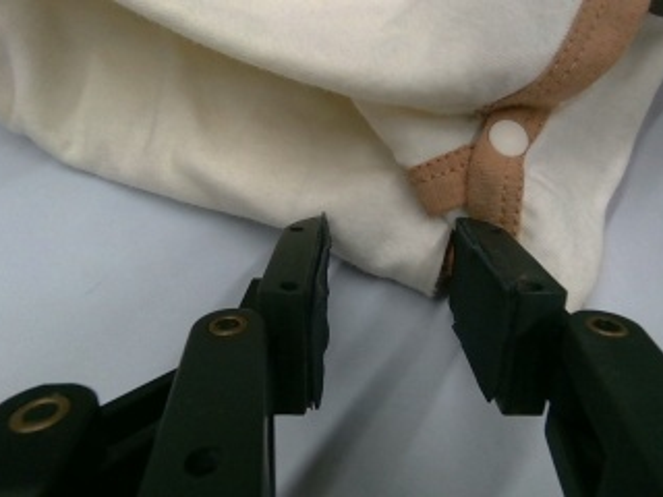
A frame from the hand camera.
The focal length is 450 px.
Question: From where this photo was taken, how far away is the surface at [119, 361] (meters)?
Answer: 0.101 meters

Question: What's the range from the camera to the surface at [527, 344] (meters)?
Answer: 0.065 meters

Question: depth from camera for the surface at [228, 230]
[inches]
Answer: 4.6 inches

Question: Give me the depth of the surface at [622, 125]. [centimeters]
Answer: 10.1 centimeters

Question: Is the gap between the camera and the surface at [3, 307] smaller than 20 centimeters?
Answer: yes

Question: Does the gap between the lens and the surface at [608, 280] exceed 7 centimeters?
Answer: yes

